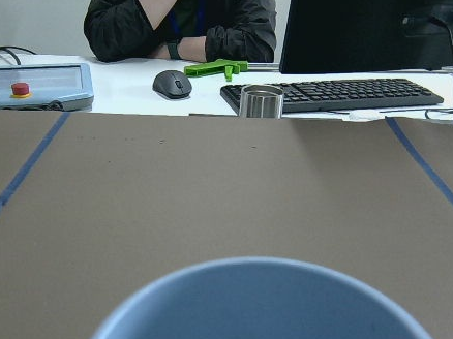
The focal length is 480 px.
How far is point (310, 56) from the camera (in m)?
0.644
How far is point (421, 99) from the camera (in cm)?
97.2
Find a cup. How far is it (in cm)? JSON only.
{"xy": [262, 101], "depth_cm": 62.1}
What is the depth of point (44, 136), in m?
0.524
